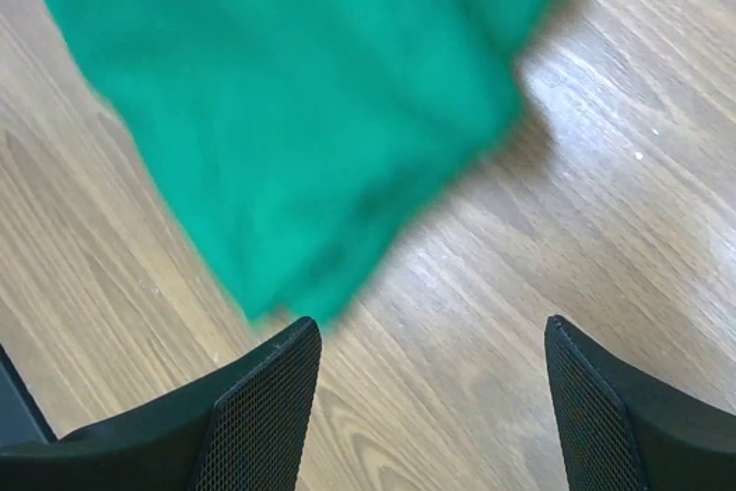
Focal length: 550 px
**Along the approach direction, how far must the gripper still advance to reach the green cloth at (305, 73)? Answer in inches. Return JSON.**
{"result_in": 6.4}

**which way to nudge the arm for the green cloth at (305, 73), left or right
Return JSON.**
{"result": "left"}

